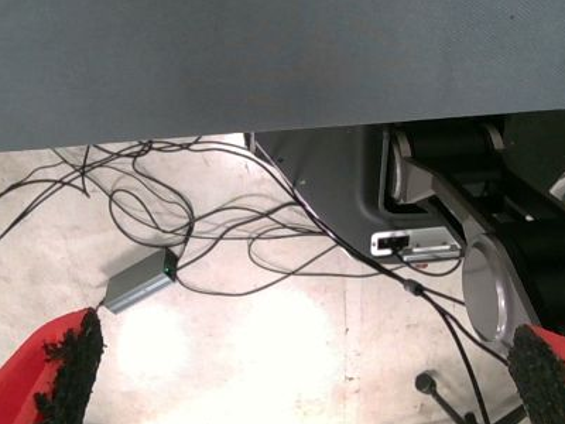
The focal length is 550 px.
Operator: distance pixel (191, 362) and pixel (141, 225)
[metres] Return JSON.
Robot: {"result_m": 0.56}
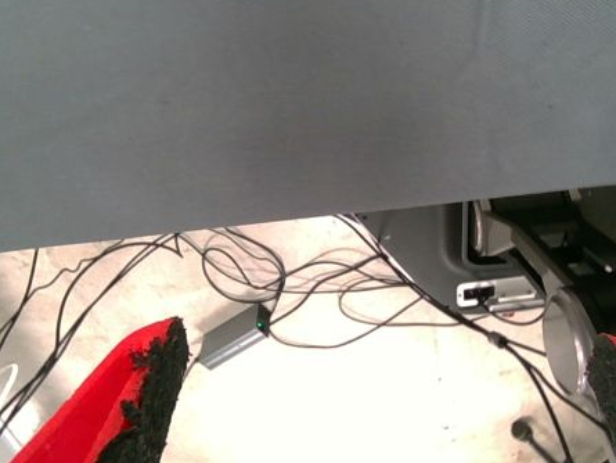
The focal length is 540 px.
Operator: distance pixel (157, 269) and pixel (330, 293)
[metres] Return JSON.
Robot: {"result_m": 0.45}
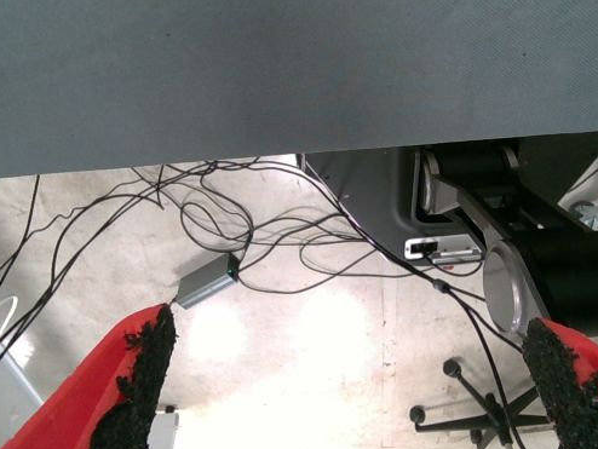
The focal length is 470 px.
Operator: distance pixel (356, 378) and pixel (275, 402)
[metres] Return JSON.
Robot: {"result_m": 0.36}
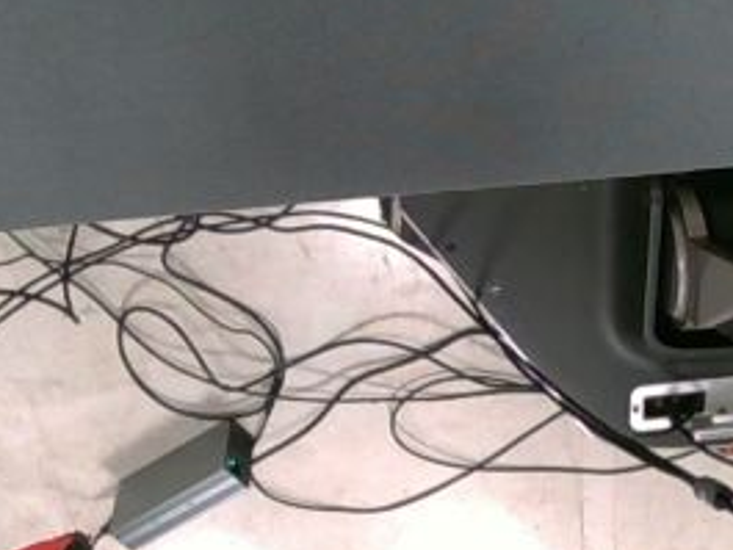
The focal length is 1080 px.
Operator: distance pixel (432, 523) and pixel (510, 341)
[metres] Return JSON.
Robot: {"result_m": 0.65}
